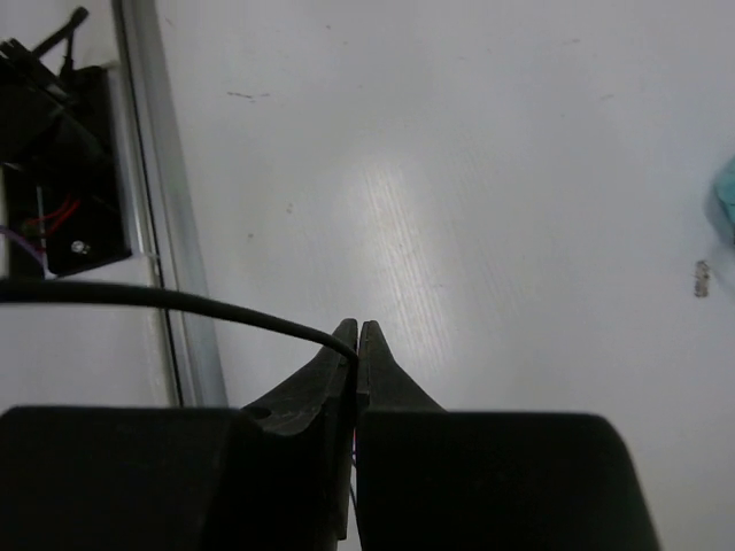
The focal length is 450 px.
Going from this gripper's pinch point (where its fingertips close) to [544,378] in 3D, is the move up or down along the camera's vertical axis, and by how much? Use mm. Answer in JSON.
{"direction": "down", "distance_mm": 61}

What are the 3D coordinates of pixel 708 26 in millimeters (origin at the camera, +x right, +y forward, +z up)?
(299, 404, 222)

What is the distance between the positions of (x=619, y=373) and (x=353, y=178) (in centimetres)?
26.2

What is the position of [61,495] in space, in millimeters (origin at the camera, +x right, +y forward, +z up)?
(-21, 30, -15)

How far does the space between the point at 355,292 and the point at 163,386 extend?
16.7 cm

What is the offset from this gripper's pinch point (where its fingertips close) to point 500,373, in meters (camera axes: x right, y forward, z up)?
(0.099, 0.192, -0.058)

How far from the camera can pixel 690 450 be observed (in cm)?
31.9

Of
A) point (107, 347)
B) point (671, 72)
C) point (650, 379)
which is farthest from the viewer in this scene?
point (671, 72)

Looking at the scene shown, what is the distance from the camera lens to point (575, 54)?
0.406 metres

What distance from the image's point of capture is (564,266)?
358 mm

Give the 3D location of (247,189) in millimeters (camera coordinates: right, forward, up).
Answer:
(-114, 393, 72)

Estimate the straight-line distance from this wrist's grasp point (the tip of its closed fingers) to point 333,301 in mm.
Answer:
216

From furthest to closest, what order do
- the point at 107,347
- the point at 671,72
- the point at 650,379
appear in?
the point at 671,72 > the point at 107,347 > the point at 650,379

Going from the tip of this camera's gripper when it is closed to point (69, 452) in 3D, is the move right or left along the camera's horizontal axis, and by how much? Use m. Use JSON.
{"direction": "left", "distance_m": 0.016}

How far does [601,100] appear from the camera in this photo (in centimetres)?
39.3

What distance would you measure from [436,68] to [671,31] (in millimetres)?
215

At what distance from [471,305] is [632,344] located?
0.407 ft

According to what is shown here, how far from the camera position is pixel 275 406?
77 millimetres

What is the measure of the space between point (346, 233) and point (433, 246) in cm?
7.3

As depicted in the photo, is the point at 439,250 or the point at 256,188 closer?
the point at 439,250

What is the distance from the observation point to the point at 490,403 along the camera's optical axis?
33.6 centimetres

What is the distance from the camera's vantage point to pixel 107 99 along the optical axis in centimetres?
41.8

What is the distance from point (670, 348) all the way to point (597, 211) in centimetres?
11.9

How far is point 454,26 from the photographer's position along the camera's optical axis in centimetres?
42.2

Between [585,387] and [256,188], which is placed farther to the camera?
[256,188]

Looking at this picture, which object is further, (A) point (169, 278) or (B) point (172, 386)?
(A) point (169, 278)

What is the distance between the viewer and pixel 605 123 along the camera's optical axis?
38.7 centimetres
